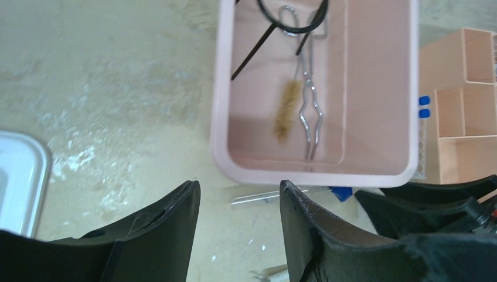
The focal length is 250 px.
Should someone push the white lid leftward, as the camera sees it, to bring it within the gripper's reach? no
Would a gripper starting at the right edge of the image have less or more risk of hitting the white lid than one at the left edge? less
